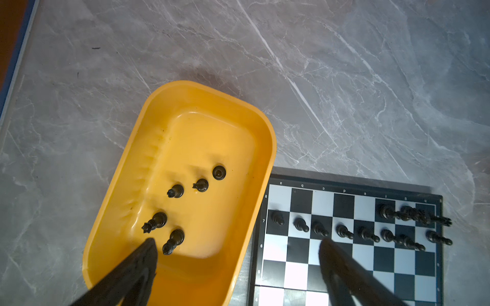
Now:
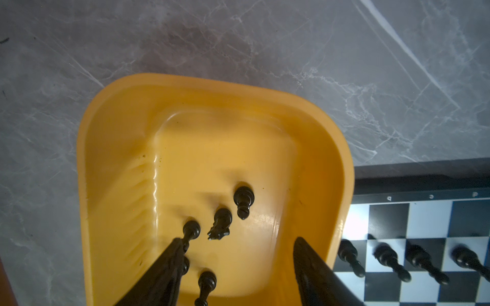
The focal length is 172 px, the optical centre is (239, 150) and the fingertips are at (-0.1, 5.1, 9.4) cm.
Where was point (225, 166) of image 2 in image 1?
[211, 151]
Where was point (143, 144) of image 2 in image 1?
[166, 123]
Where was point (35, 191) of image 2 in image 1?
[62, 141]
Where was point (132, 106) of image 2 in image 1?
[175, 96]
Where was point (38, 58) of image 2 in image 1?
[113, 62]
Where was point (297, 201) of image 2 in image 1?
[251, 179]
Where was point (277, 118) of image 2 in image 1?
[248, 129]
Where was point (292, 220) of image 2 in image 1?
[246, 194]
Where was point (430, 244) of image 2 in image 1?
[324, 220]
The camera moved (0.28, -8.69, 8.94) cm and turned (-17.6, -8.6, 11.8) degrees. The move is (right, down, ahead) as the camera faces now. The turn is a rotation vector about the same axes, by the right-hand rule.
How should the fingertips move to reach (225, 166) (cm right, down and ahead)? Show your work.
In image 1: (211, 151)
Lens distortion: small
With the camera's turn undone = (211, 151) rotated by (17.6, 8.6, -11.8) degrees = (232, 100)
Shift in y = 100 - 166 = -66 px
Pixels from centre = 100 - 150 = -50 px
Depth = (focal length * move down - pixels from centre * move ahead) / shift = (172 * (-8.69) - (-50) * 8.94) / (-66) = (-1494.68 - (-447)) / (-66) = -1047.68 / (-66) = 15.9 cm
Right of the camera = (x - centre x) * depth / focal length = (225 - 239) * 15.9 / 172 = -1.3 cm
Down from the camera = (y - centre y) * depth / focal length = (166 - 150) * 15.9 / 172 = 1.5 cm
Offset = (right, down, depth) - fingertips = (-1.3, 1.5, 15.9) - (-0.1, 5.1, 9.4) = (-1.2, -3.6, 6.5) cm
Would the fingertips close on that exact spot? no
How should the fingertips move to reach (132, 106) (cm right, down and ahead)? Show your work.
In image 1: (175, 96)
Lens distortion: small, but non-square pixels can throw off triangulation
Depth: about 11.6 cm
Right of the camera: about -7.2 cm
Down from the camera: about -2.7 cm
Offset = (right, down, depth) - fingertips = (-7.2, -2.7, 11.6) - (-0.1, 5.1, 9.4) = (-7.1, -7.8, 2.2) cm
Would the fingertips close on that exact spot? no
